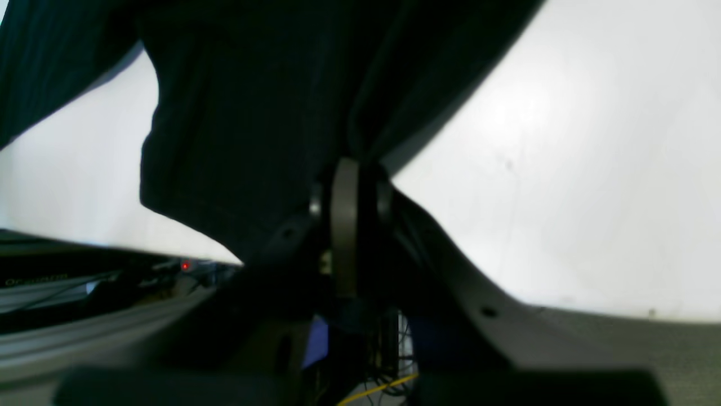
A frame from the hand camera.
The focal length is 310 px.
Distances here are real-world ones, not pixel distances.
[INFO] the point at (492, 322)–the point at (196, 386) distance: 2 inches
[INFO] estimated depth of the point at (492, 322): 2 inches
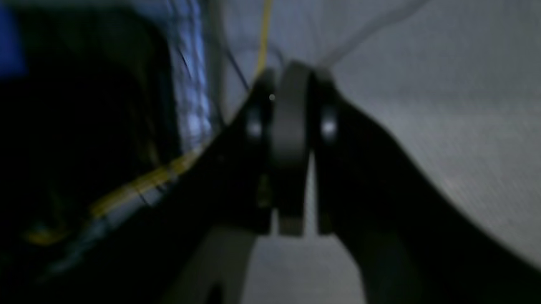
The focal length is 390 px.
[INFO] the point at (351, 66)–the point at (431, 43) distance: 6 inches
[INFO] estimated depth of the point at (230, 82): 30 inches
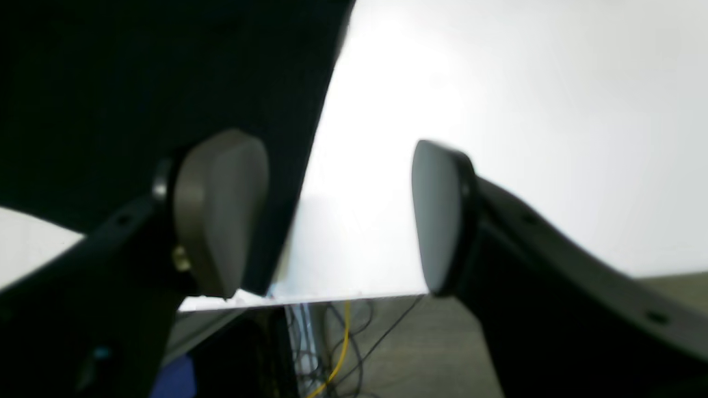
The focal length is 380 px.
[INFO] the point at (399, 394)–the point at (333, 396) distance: 6 inches
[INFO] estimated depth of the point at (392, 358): 35 inches
